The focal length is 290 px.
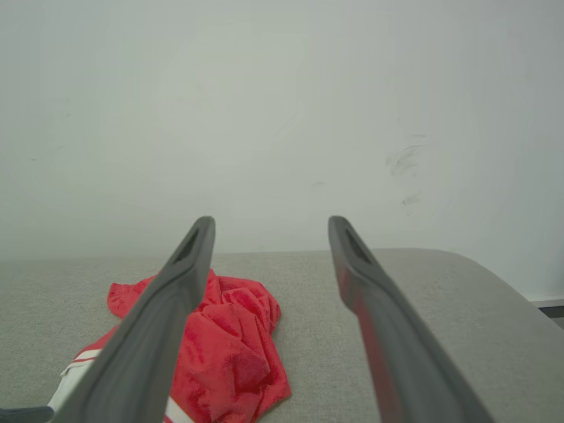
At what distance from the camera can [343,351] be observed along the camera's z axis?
285 millimetres

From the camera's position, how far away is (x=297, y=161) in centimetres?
62.3

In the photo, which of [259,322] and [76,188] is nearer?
[259,322]

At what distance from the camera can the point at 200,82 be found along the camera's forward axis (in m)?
0.563

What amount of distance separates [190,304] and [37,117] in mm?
745

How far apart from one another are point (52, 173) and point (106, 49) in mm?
306

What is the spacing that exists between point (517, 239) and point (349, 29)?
62.0cm

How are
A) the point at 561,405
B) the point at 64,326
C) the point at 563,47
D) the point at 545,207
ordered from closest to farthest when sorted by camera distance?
1. the point at 561,405
2. the point at 64,326
3. the point at 563,47
4. the point at 545,207

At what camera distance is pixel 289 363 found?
272mm

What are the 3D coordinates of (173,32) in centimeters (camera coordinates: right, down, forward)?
(-20.9, -34.4, 53.1)

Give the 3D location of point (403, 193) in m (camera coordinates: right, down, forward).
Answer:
(0.271, -0.041, 0.651)

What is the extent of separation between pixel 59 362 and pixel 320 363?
26.0 centimetres

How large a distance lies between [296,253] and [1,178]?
2.349 feet

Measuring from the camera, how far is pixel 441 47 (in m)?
0.549

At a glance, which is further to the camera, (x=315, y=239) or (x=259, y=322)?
(x=315, y=239)

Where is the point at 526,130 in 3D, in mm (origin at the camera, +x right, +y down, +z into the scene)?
(514, -170, 605)

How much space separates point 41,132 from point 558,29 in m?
1.080

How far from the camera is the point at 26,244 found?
2.257ft

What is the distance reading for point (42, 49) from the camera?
1.750 feet

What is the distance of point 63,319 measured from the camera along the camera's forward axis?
1.073 ft

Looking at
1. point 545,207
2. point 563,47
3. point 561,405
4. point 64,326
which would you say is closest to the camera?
point 561,405

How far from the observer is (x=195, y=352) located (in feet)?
0.715

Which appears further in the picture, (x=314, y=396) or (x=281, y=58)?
(x=281, y=58)
